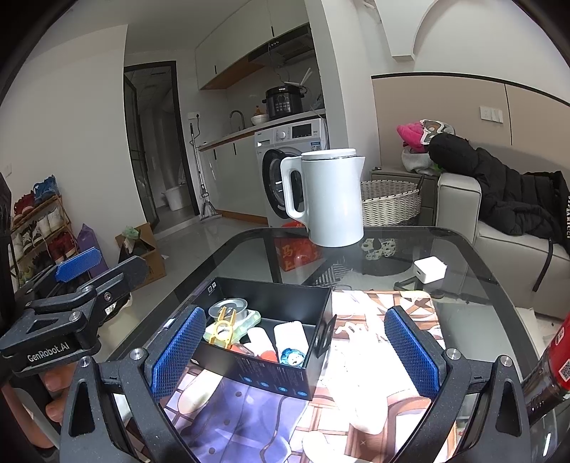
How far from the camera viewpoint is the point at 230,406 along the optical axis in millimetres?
190

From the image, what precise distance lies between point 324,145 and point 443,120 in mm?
873

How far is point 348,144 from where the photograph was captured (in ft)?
3.605

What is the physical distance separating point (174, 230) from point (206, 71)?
1.943 meters

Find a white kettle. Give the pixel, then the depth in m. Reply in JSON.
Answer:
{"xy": [327, 199], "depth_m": 0.472}

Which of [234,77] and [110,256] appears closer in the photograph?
[110,256]

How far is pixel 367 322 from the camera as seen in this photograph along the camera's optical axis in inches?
11.22

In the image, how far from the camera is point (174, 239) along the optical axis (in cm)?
201.6

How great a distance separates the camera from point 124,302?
2.078ft

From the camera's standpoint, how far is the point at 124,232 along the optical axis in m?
1.174

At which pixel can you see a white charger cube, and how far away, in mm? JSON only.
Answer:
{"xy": [428, 269], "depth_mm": 337}

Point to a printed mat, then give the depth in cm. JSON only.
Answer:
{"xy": [356, 391], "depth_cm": 19.4}

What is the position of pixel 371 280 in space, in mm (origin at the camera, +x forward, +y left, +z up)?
(373, -137, -61)

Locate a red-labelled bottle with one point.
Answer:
(555, 353)

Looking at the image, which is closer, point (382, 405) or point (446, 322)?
point (382, 405)

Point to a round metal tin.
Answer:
(229, 304)

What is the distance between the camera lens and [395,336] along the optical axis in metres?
0.089

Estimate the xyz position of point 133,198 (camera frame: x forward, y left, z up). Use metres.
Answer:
(1.354, 1.278, 0.384)

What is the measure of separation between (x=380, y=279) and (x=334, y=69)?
116.6 centimetres

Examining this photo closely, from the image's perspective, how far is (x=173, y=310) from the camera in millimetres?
361

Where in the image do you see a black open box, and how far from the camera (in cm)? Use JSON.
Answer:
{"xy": [263, 378], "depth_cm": 19.1}

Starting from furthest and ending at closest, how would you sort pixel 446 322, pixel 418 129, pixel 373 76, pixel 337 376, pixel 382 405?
pixel 373 76
pixel 418 129
pixel 446 322
pixel 337 376
pixel 382 405

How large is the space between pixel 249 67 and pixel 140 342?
8.148ft
